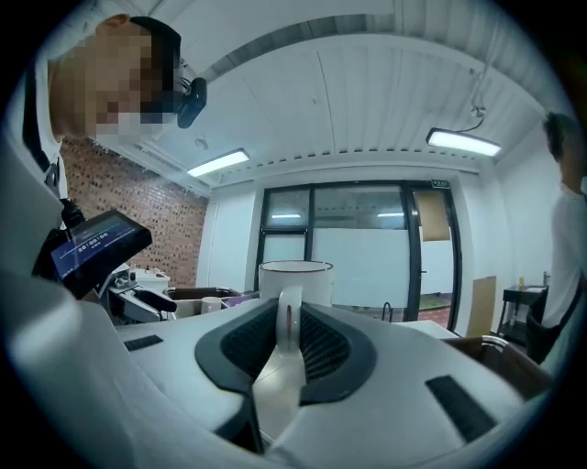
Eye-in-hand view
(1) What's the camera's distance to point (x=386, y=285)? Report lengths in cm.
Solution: 180.5 centimeters
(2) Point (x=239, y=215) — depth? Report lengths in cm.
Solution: 254.6 centimeters
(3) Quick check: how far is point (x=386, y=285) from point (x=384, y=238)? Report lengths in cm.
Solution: 73.9 centimeters
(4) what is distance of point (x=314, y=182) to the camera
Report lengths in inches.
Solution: 97.3 inches
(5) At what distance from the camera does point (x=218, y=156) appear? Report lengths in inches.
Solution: 63.3 inches
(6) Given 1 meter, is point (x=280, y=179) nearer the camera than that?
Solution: No
